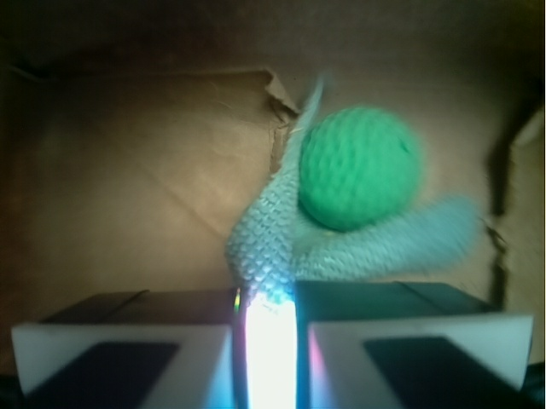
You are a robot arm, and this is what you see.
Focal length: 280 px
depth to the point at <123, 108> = 111 mm
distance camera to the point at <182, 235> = 104 mm
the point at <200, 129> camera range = 111 mm
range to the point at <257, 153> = 110 mm
